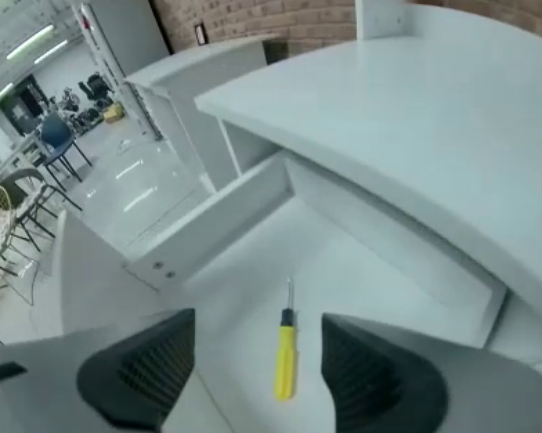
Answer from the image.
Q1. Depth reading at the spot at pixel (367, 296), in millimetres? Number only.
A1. 232

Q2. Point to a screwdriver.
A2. (284, 361)

